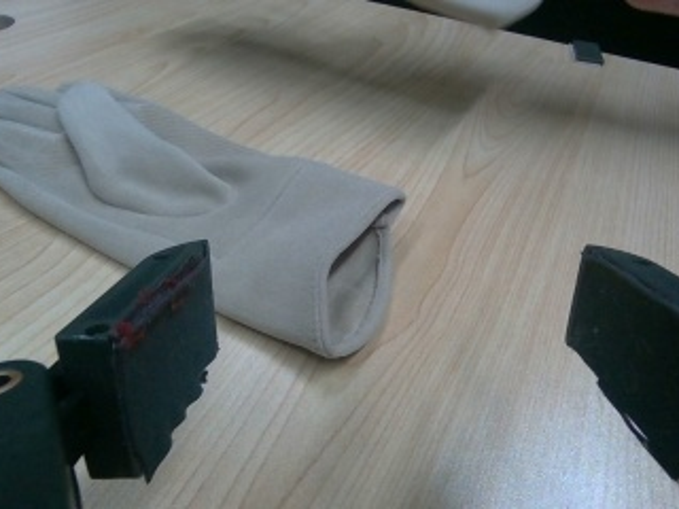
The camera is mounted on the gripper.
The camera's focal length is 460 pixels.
The distance from the camera to the mid glove at (166, 200) is 20.9 centimetres.
Between the point at (363, 418) and the point at (100, 230), the greater distance from the camera belongs to the point at (100, 230).
The segment joining the mid glove at (166, 200) and the point at (272, 183) has a length of 4.9 centimetres.
The depth of the point at (71, 138) is 21.5 centimetres.
Of the point at (380, 433) and the point at (45, 162), the shallower in depth is the point at (380, 433).
Looking at the point at (272, 183) and the point at (378, 423), the one further back is the point at (272, 183).
